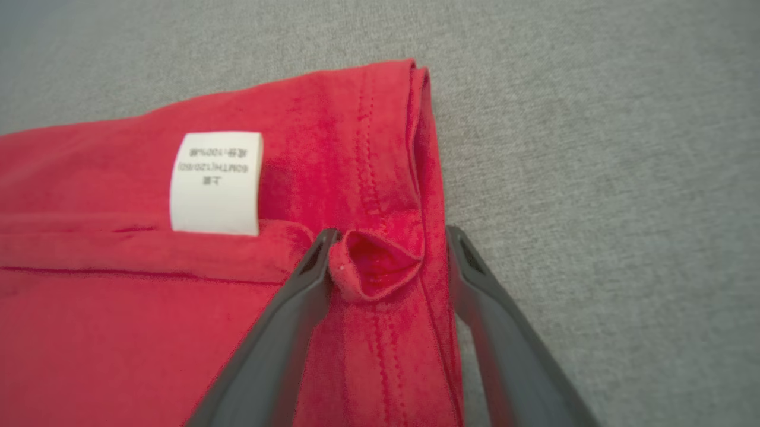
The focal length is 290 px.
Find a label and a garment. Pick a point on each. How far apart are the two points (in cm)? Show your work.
Label: pixel (217, 163), depth ≈ 9.2 cm
Garment: pixel (135, 298), depth ≈ 10.8 cm
Difference across the image ≈ 6.3 cm
Depth difference = 10.8 - 9.2 = 1.6 cm
Straight-line distance = √(difference across the image² + depth difference²) = √(6.3² + 1.6²) = 6.5 cm
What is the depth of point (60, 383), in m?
0.101
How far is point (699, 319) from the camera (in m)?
0.077
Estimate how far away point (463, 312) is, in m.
0.081
